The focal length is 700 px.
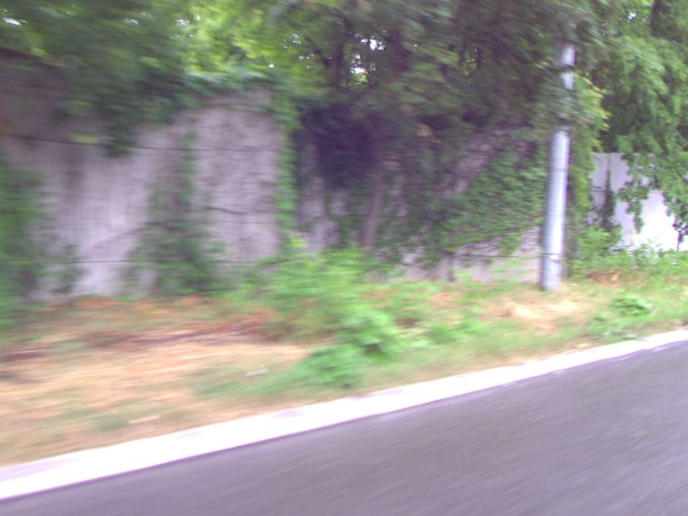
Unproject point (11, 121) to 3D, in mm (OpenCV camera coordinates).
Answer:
(-3764, -1486, 7468)

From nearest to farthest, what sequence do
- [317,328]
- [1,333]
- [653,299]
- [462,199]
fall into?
[1,333] → [317,328] → [653,299] → [462,199]

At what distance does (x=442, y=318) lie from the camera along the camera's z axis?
8.67 m

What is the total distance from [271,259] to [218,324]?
2.11 metres

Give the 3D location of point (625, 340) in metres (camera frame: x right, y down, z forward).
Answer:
(3.43, 0.97, 9.27)

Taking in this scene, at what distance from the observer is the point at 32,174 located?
291 inches

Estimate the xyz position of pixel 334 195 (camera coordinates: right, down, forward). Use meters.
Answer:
(-0.20, -1.11, 12.95)

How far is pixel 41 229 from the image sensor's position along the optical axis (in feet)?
27.2

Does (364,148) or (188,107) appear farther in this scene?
(364,148)

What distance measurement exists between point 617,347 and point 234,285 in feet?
15.8

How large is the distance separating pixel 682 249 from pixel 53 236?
14871 mm

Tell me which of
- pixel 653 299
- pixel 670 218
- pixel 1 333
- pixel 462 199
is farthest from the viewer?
pixel 670 218

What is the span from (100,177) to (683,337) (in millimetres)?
8080

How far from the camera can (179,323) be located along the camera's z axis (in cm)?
757

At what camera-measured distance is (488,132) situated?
13348 mm

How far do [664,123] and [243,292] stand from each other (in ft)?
41.0

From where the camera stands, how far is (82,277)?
888 cm

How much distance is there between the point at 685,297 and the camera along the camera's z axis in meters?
13.2

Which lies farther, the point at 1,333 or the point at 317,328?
the point at 317,328

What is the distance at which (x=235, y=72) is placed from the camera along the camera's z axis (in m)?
9.47

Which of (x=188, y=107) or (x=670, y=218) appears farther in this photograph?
(x=670, y=218)

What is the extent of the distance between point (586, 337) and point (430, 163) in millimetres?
3391

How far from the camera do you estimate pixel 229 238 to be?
967 centimetres
